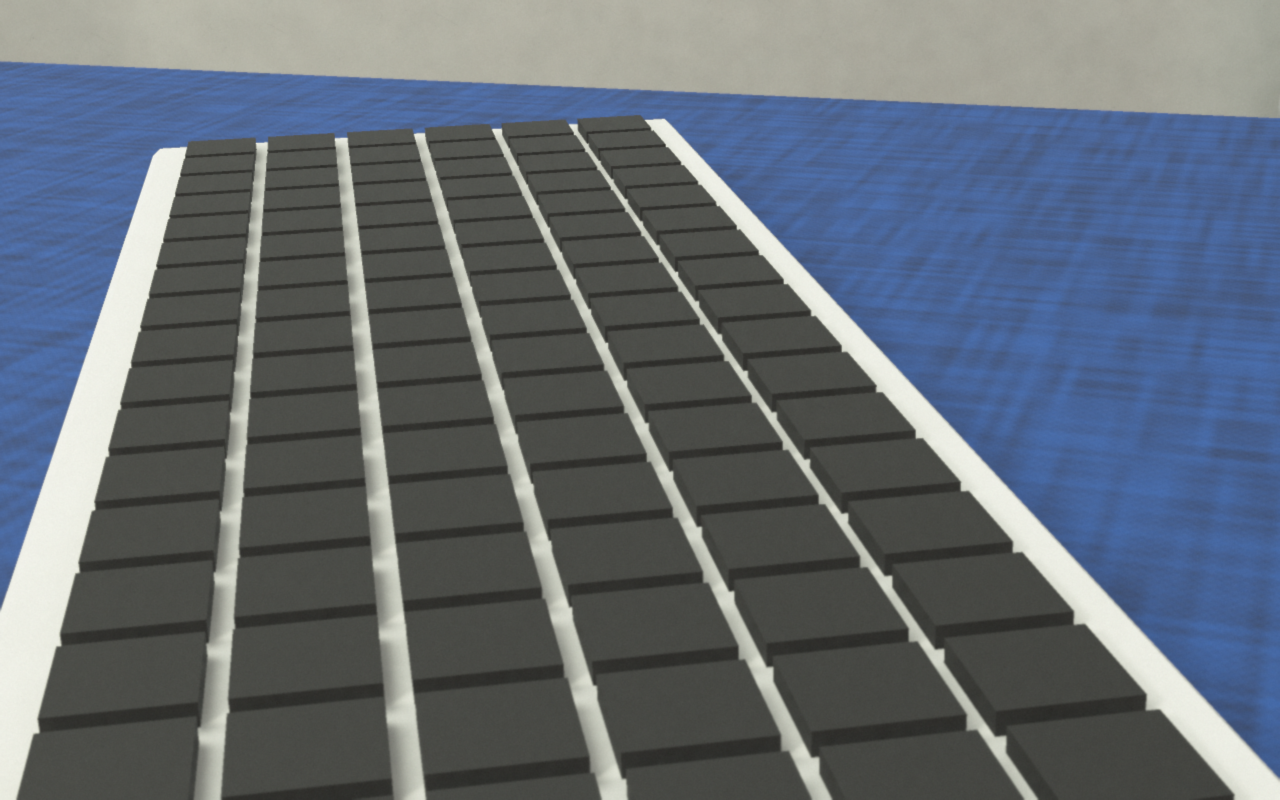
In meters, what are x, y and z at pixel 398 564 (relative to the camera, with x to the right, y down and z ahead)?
(-0.029, 0.020, 0.223)

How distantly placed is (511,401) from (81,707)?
0.316 ft

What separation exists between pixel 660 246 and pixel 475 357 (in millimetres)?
76

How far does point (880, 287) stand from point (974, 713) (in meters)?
0.198

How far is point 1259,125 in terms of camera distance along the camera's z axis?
517 millimetres

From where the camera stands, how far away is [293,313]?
31.7 cm

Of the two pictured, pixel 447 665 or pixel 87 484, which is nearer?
pixel 447 665

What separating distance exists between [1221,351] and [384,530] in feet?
0.567

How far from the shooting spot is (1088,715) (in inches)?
7.40

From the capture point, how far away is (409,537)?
23.0 centimetres

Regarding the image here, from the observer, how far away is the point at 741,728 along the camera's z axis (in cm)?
18.4

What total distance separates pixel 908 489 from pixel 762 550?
2.7cm

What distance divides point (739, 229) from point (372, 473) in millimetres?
127

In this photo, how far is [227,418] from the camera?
271mm

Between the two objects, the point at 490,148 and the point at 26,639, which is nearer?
the point at 26,639

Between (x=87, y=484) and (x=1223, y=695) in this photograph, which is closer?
(x=1223, y=695)

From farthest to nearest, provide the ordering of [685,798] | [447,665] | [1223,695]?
[1223,695], [447,665], [685,798]

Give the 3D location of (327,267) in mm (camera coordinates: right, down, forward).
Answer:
(-58, -24, 343)

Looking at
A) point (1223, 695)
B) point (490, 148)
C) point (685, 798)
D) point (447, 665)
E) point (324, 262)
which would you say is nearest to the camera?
point (685, 798)

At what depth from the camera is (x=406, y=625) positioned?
20.6 centimetres

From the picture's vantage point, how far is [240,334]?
12.45 inches

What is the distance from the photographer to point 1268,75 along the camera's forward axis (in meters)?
2.567

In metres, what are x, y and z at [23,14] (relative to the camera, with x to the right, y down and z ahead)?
(-0.732, -0.458, 2.209)
